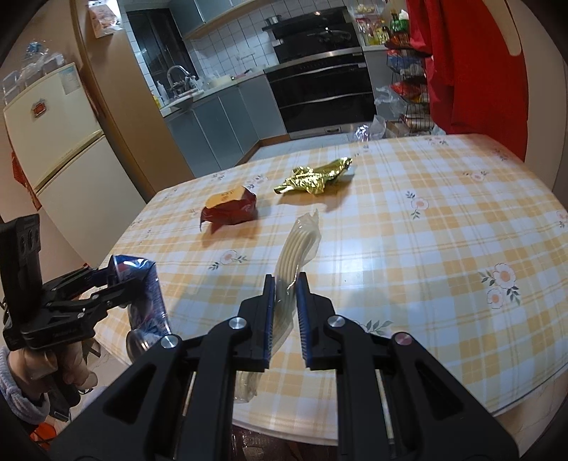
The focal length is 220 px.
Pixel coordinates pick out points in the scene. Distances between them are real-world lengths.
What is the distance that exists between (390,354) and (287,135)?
2220 millimetres

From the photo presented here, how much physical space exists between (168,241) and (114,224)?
0.70 m

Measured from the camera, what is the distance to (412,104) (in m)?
1.04

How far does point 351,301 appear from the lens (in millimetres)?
226

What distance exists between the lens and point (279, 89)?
67.89 inches

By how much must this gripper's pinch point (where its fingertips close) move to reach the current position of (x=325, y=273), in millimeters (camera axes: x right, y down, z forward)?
(50, 21, 137)

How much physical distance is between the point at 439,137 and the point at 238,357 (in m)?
0.62

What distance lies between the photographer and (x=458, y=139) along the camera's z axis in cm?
40.0

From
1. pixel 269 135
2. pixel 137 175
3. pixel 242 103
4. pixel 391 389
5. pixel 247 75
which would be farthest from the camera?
pixel 269 135

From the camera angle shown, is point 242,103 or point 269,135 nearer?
point 242,103

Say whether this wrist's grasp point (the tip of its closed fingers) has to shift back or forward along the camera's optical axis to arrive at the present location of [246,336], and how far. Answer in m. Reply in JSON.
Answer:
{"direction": "back", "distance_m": 0.057}

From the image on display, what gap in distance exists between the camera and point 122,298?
0.462 feet

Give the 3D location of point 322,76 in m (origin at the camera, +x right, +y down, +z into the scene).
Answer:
(0.329, -1.305, 1.538)

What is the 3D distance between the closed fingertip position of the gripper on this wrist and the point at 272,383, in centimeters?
13.5

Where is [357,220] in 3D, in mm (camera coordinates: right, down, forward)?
(110, -11, 317)

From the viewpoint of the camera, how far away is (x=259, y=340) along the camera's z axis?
0.07 m

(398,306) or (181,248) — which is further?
(181,248)

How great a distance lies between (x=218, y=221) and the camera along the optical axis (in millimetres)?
405

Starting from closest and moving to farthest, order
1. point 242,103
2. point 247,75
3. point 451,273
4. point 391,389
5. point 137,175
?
point 391,389, point 451,273, point 137,175, point 247,75, point 242,103

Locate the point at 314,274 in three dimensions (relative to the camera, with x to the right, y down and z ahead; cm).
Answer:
(3.8, 6.0, 27.1)

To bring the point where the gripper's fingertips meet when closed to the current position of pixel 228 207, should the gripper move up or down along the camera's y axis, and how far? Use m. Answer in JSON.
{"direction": "up", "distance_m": 0.072}

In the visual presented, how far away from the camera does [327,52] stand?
4.474ft

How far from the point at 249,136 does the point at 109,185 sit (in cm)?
147.0

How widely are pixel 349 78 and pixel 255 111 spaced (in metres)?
0.97

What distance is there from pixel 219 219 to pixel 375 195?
11.15 inches

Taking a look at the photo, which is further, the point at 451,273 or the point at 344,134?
the point at 344,134

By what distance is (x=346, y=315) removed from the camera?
0.22 metres
